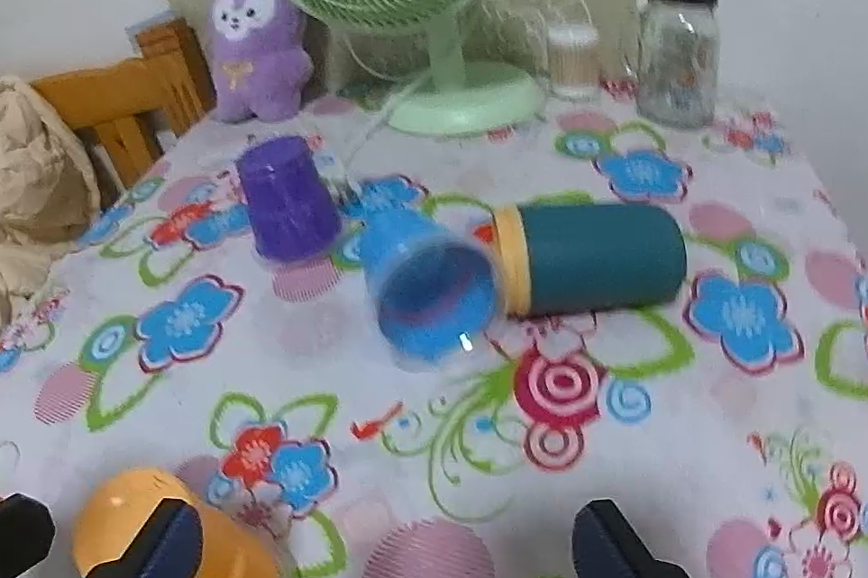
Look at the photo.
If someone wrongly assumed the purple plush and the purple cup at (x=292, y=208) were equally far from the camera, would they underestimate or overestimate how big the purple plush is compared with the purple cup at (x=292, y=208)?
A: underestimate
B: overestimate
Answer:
A
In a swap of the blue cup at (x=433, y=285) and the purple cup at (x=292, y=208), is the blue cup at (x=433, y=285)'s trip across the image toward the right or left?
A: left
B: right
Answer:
A
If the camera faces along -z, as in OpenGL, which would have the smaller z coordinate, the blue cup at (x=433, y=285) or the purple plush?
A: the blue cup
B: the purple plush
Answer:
B
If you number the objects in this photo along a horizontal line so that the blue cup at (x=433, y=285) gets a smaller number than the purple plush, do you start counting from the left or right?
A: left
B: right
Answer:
B
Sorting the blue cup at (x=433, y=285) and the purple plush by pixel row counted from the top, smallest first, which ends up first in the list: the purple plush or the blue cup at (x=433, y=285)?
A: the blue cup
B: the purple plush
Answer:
B
